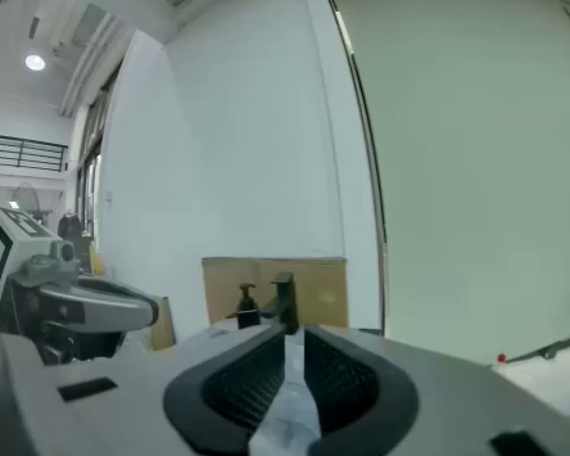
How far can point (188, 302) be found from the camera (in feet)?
2.928

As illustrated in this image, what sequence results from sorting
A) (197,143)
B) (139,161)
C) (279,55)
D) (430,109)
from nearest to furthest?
(430,109)
(279,55)
(197,143)
(139,161)

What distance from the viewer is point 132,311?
0.426 feet

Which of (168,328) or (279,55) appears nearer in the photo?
(279,55)

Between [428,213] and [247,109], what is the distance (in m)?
0.808

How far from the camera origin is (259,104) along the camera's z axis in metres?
0.698

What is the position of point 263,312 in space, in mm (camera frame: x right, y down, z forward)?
(-49, 192, 417)

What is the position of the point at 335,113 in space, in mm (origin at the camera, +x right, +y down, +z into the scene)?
(157, -361, 545)

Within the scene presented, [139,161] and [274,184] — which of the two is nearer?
[274,184]

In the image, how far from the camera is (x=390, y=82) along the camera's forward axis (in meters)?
0.617

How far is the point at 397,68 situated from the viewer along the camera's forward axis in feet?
1.974

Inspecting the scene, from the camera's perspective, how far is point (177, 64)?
983 millimetres

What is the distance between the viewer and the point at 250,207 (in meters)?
0.714

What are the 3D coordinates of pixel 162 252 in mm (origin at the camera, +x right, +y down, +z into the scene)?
(-683, 135, 979)

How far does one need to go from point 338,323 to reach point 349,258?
200mm

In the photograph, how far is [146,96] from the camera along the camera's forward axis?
1.143 meters

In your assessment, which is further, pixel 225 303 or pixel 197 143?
pixel 197 143

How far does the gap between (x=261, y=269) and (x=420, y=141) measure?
0.747m

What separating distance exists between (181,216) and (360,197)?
2.667ft

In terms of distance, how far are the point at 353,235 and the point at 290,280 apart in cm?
21.7

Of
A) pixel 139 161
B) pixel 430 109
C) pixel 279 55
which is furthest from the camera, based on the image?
pixel 139 161

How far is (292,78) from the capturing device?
638 millimetres

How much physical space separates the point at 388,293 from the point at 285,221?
45.8cm
